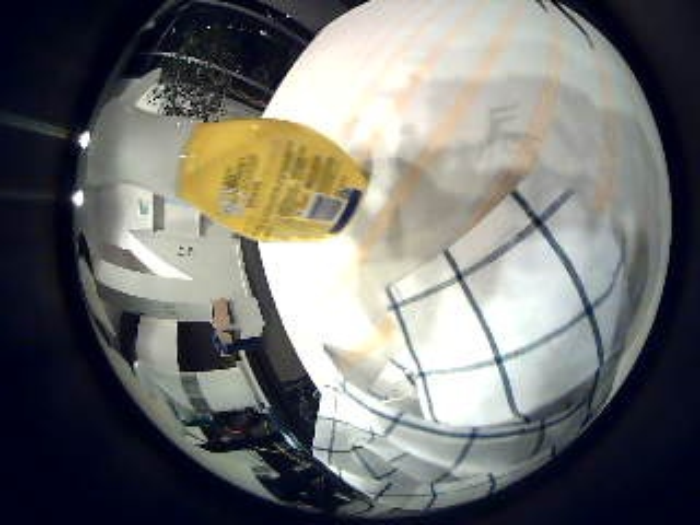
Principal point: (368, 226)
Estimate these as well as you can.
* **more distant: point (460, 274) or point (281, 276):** point (281, 276)
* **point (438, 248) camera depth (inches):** 4
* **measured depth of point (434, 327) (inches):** 4
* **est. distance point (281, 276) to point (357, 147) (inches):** 9
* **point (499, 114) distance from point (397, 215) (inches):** 5
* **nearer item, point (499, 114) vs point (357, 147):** point (499, 114)
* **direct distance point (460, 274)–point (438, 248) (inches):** 1
